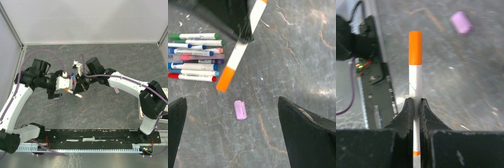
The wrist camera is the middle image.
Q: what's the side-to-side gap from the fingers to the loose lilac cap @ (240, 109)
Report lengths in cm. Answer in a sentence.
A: That's 1.7 cm to the right.
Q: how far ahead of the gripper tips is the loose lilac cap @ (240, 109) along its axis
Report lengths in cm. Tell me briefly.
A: 8.8 cm or so.
